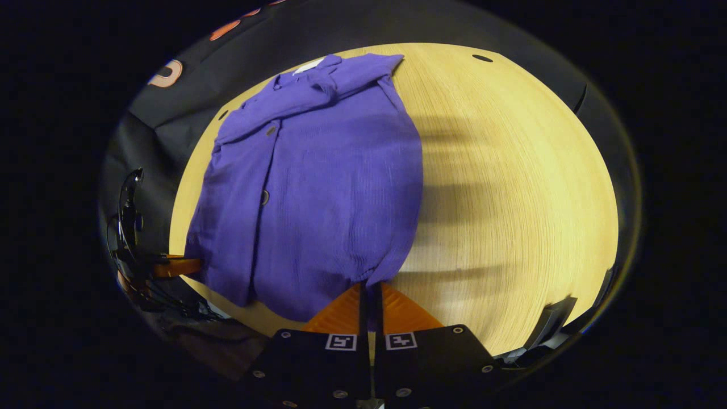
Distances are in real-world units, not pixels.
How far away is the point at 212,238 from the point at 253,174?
131 millimetres

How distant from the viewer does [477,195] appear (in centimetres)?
14.2

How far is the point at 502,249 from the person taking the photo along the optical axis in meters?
0.122

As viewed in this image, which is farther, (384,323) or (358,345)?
(384,323)

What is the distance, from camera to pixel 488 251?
0.126m

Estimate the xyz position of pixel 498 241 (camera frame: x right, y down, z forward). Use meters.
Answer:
(0.115, 0.032, 0.125)

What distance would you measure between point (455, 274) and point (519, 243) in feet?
0.234

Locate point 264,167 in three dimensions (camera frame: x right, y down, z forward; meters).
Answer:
(-0.129, -0.061, 0.205)

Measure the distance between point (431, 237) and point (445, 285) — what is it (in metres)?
0.048

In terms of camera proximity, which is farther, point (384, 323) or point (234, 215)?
point (234, 215)

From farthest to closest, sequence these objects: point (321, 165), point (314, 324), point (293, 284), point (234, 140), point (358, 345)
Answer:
point (234, 140) > point (321, 165) > point (293, 284) > point (314, 324) > point (358, 345)

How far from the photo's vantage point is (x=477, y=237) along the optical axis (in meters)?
0.132

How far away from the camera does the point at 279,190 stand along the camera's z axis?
0.190 m

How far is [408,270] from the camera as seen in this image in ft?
0.462

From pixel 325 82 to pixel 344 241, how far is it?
26.1 centimetres

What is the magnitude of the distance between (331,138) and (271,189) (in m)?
0.098

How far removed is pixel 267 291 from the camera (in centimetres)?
15.7

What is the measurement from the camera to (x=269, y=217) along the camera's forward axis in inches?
7.27

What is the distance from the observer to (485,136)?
0.155 meters

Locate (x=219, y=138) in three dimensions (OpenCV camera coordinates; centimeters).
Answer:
(-31.3, -17.2, 26.9)

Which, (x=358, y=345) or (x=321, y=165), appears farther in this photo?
(x=321, y=165)

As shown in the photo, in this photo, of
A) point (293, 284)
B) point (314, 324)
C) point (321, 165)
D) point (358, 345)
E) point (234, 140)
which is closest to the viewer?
point (358, 345)

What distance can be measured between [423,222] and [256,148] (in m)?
0.256
